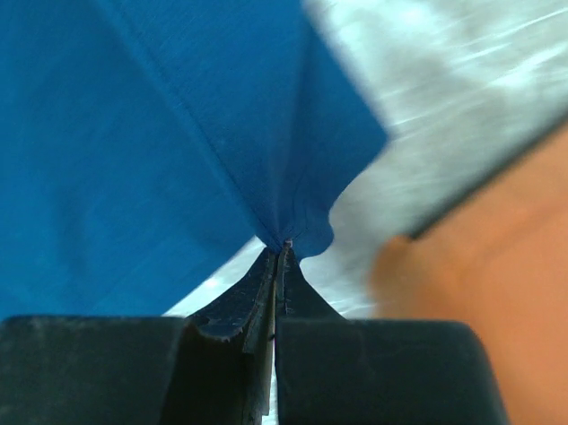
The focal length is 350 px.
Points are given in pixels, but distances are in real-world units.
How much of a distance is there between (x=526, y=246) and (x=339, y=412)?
0.178 metres

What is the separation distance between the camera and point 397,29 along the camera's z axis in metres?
0.165

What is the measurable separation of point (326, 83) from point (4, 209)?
17.1cm

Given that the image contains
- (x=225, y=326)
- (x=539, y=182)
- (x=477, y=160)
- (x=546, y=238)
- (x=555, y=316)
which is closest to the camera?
(x=225, y=326)

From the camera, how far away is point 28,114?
0.511 ft

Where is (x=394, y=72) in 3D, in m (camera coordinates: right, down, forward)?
(0.056, -0.071, 0.176)

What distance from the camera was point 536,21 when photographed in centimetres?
17.9

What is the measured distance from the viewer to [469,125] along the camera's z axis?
204 millimetres

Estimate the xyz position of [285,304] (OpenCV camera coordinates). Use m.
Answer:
(0.000, 0.023, 0.087)

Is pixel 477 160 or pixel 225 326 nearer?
pixel 225 326

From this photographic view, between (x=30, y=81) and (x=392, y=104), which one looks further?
(x=392, y=104)

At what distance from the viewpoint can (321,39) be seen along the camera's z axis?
0.160m

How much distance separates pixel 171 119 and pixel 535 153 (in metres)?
0.200

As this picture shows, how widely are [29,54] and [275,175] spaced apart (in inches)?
4.65

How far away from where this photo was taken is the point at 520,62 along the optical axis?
0.621ft

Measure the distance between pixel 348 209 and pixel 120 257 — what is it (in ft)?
0.446

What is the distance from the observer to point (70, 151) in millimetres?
168

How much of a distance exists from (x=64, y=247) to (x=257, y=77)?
0.137 m

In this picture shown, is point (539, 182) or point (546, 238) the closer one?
point (546, 238)

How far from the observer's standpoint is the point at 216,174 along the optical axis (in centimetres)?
18.8

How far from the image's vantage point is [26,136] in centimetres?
16.1

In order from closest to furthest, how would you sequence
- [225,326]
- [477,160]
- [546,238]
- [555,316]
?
[225,326] < [555,316] < [546,238] < [477,160]

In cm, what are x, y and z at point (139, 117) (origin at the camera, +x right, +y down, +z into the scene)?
(-6.8, -4.5, 16.7)
